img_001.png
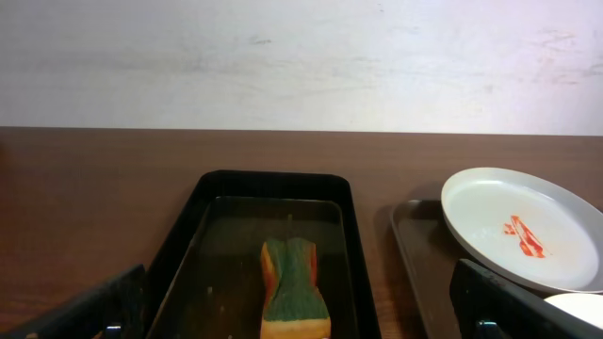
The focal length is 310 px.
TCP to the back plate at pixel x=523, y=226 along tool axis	230 mm
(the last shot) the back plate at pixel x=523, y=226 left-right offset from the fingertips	Right: 268 mm
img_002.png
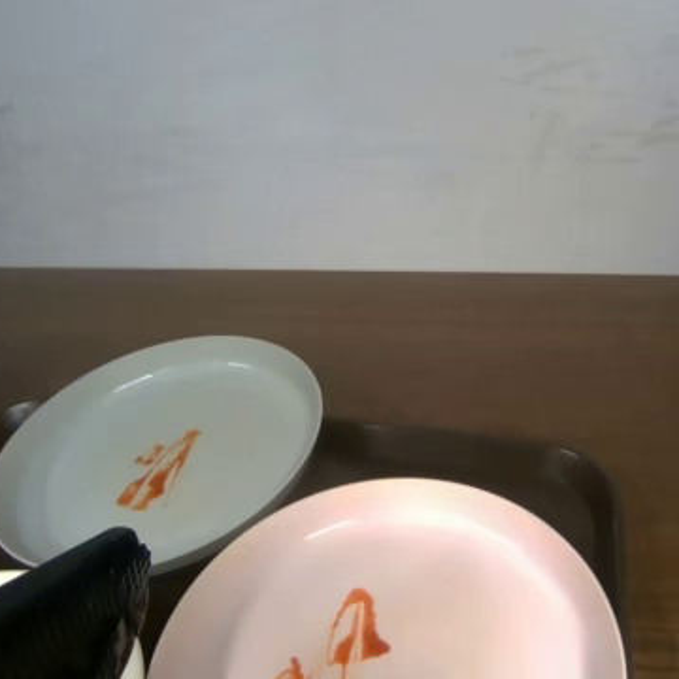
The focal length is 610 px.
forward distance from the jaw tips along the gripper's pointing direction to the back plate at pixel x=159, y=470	223 mm
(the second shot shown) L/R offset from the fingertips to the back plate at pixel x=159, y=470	Left: 164 mm
